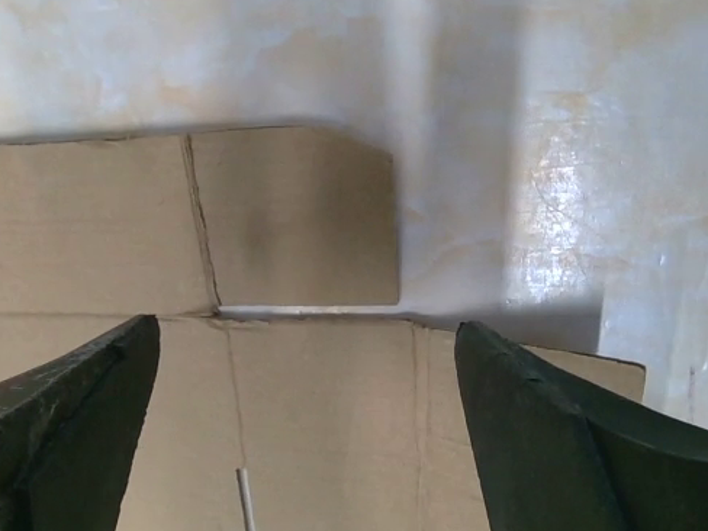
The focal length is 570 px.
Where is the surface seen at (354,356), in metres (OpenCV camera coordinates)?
(0.000, 0.029, 0.184)

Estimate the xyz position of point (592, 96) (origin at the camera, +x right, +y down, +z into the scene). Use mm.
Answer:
(61, -44, 150)

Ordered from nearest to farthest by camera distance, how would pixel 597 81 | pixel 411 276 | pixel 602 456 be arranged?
pixel 602 456, pixel 597 81, pixel 411 276

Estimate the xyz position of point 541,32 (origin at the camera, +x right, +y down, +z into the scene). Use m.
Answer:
(0.047, -0.059, 0.146)

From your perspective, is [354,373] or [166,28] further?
[354,373]

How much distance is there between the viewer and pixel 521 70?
149 mm

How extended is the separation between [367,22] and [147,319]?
96 millimetres

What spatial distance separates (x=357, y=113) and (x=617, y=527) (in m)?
0.116

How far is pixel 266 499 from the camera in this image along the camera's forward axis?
209mm

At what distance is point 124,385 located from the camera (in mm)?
120

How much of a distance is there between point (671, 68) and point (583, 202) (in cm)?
3.8

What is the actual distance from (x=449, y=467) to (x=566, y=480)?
11.2cm

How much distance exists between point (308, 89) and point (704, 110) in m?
0.102

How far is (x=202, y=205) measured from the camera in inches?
6.72

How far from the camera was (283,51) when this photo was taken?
0.502 ft

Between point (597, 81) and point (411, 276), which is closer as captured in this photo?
point (597, 81)

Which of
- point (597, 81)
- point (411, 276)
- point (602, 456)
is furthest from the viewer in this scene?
point (411, 276)

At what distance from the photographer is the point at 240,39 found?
153mm

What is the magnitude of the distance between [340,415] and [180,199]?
88 mm

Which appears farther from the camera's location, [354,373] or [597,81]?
[354,373]

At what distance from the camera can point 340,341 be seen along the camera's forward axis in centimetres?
18.2

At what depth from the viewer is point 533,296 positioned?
171 mm

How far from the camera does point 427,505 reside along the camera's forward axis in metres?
0.202
